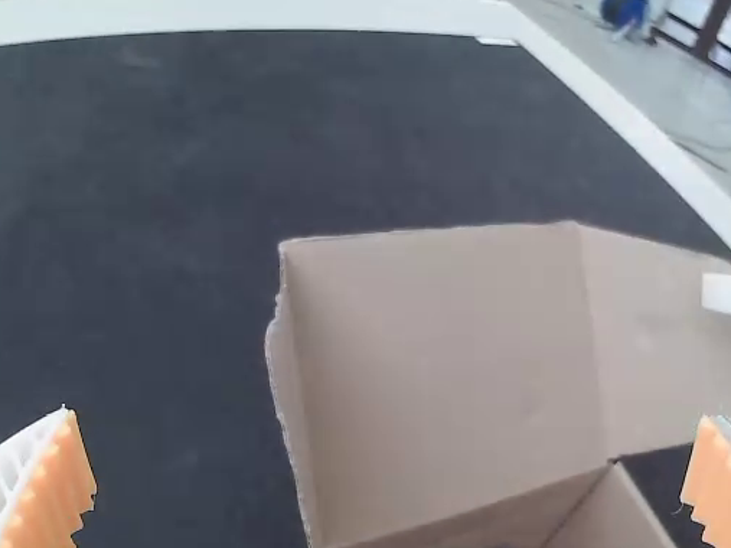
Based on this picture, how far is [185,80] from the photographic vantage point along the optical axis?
0.757 metres

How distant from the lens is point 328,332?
0.321 metres

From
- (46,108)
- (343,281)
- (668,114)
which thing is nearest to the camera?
(343,281)

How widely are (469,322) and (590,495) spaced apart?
0.415 ft

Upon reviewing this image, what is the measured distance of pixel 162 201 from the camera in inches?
23.70

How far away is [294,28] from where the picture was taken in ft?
3.017

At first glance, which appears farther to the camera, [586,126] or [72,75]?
[586,126]

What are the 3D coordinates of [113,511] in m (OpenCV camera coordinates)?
(-0.137, 0.126, 0.392)

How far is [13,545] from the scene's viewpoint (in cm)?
9.3

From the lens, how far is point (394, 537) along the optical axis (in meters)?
0.325

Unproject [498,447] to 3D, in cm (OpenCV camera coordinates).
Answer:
(5.9, 7.8, 34.8)

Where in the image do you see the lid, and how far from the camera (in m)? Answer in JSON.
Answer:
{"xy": [475, 361], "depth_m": 0.348}

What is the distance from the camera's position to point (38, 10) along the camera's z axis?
82.3cm

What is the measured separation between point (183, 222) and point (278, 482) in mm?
235

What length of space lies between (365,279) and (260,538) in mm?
169

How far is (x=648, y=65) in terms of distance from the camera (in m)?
3.725

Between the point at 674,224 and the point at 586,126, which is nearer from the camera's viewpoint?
the point at 674,224

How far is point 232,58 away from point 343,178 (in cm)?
23.4
